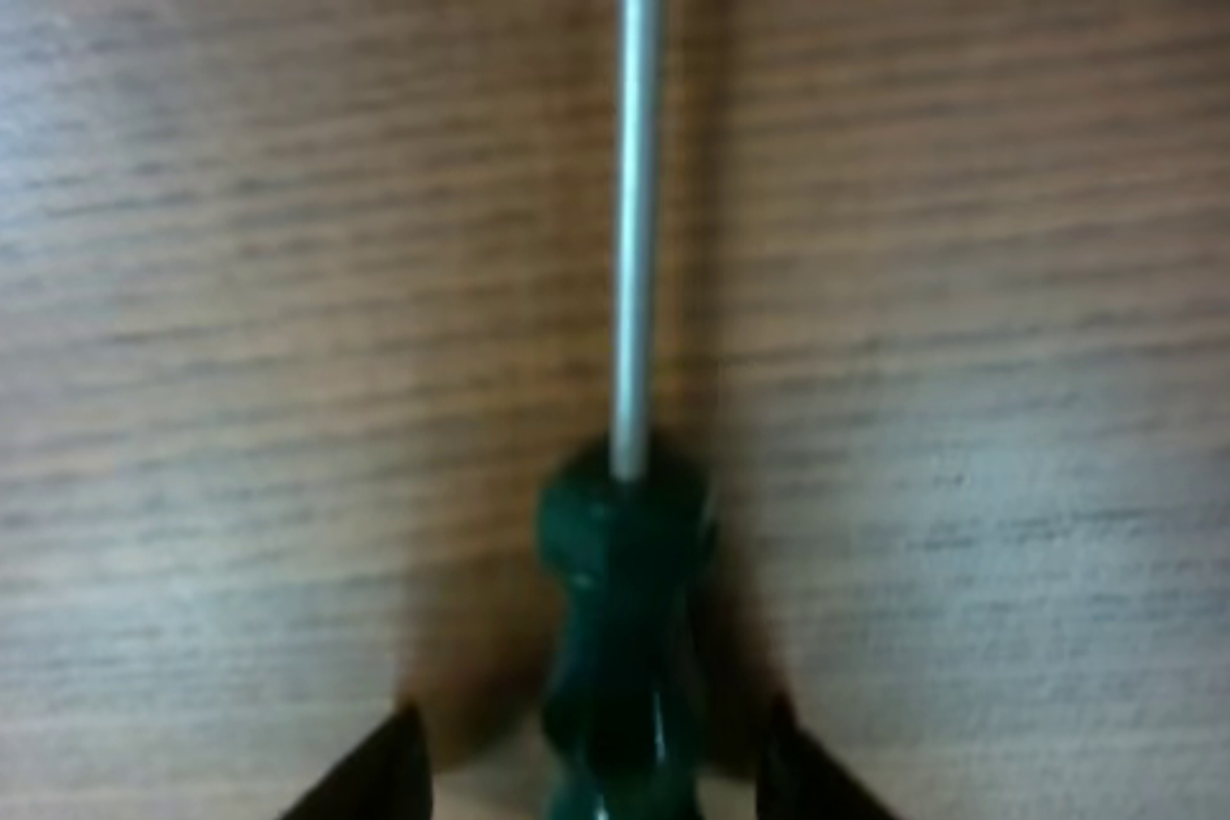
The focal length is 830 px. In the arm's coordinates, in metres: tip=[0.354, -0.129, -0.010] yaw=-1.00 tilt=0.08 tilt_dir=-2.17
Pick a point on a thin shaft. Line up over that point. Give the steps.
Thin shaft: pixel (640, 62)
Going straight down, the gripper lands at: (594, 758)
Error right in the image ≈ 0.004 m
Error up in the image ≈ 0.072 m
Image right, in the arm's axes = (cos(yaw), sin(yaw)) = (cos(-1.00), sin(-1.00)) = (0.540, -0.841)
Image up, in the arm's axes = (-sin(yaw), cos(yaw)) = (0.841, 0.540)
Move = error right · image right + error up · image up = 0.004 · (0.540, -0.841) + 0.072 · (0.841, 0.540) = (0.063, 0.036) m
New position = tip + move = (0.354, -0.129) + (0.063, 0.036) = (0.417, -0.093) m
Distance to move = √(0.063² + 0.036²) = 0.073 m
Lined up before the move (within 0.02 m)? 0.073 ≥ 0.02, so no
